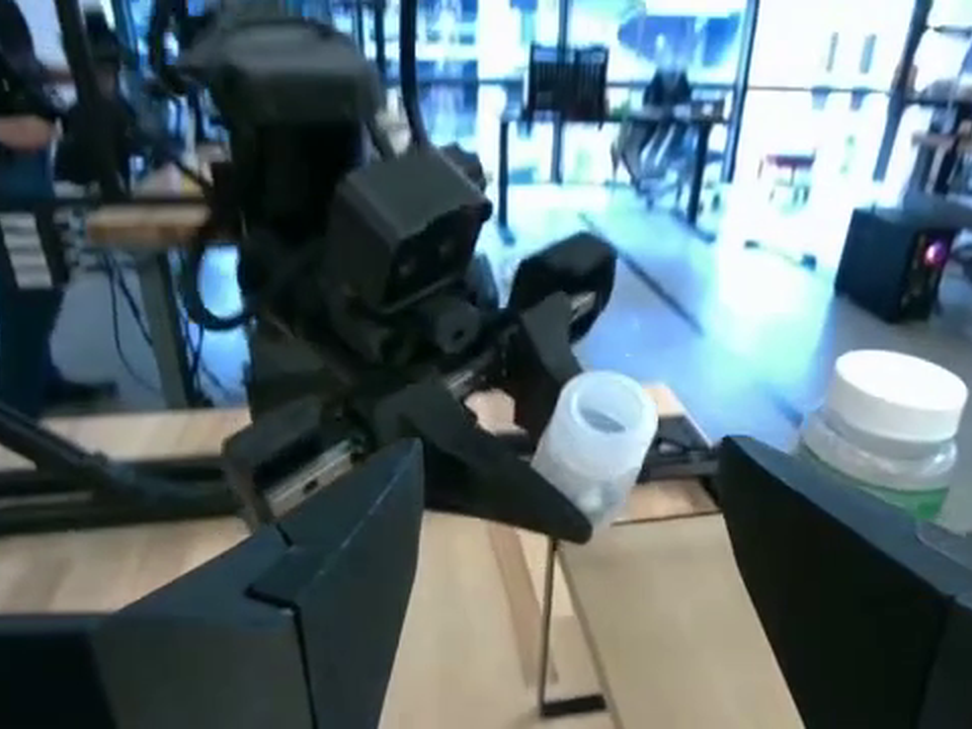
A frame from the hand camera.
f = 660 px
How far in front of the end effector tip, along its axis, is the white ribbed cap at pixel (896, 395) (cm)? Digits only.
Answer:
13.7
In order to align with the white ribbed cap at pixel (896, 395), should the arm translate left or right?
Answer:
right
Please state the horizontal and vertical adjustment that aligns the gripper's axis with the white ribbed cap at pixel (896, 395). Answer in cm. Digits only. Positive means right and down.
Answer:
(13.4, 4.8)
